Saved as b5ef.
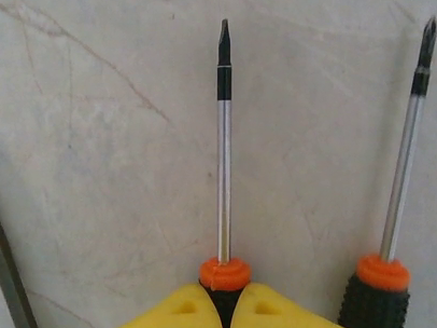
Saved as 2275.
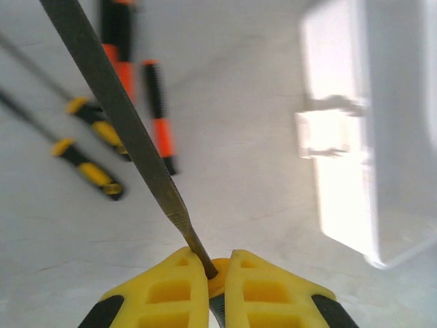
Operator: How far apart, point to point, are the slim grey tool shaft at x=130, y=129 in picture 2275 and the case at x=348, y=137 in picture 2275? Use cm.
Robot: 21.8
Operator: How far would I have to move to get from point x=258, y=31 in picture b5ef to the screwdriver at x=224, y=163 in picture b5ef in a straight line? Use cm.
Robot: 2.9
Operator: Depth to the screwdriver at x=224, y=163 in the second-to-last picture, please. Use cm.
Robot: 9.3
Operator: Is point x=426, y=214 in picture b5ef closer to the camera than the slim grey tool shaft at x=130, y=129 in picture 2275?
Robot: No.
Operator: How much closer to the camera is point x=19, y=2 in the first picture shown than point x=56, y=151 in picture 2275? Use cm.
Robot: 10.5
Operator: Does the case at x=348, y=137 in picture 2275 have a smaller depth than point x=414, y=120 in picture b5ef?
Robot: No.
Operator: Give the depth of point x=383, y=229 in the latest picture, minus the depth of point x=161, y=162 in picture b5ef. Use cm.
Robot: 21.8
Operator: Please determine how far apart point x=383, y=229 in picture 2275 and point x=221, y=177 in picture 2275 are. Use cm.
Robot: 20.8
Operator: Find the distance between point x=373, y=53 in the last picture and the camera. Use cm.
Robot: 31.3
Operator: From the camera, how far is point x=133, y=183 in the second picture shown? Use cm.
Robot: 22.5
